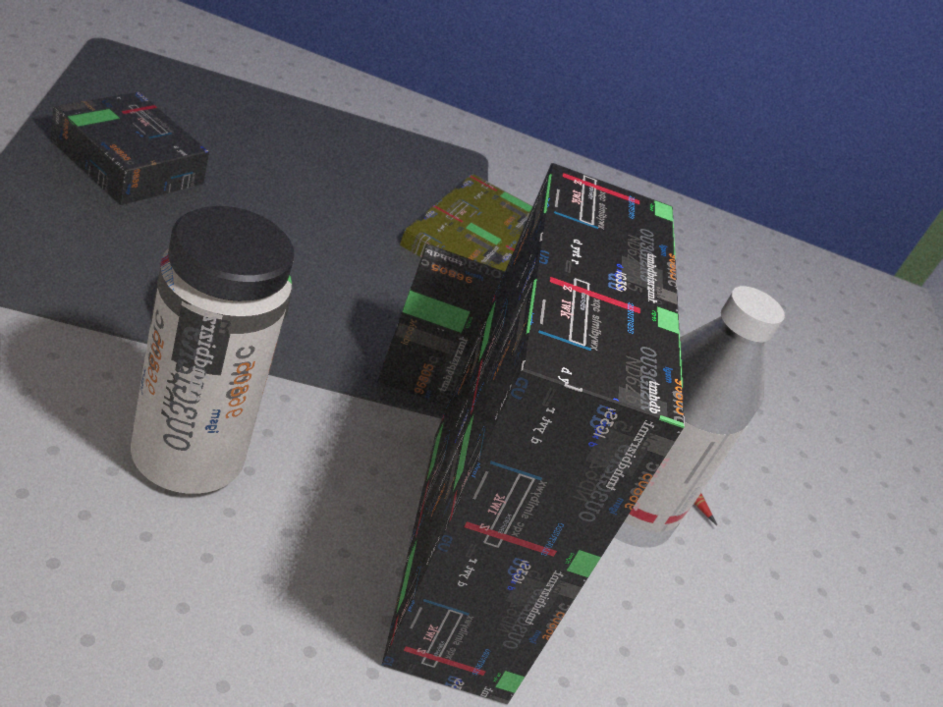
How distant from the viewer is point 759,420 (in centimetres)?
75.9

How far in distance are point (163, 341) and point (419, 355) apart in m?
0.190

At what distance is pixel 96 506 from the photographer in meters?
0.521

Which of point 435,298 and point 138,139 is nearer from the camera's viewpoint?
point 435,298

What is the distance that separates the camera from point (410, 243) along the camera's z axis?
30.35 inches

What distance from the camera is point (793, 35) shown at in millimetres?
1009

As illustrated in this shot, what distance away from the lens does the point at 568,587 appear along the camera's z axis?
45.2 cm

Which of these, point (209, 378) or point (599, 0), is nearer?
point (209, 378)

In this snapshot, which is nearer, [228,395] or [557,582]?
[557,582]

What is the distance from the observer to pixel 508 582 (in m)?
0.455

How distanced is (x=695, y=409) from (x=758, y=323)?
0.189ft

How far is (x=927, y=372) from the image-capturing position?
892 mm

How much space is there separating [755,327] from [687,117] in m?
0.594

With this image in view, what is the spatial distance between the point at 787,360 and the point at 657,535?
0.914 ft

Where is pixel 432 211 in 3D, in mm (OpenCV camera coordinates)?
(-30, -109, 798)

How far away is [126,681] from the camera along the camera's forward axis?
0.457 metres

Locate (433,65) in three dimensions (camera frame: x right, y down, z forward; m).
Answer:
(-0.040, -0.303, 1.087)
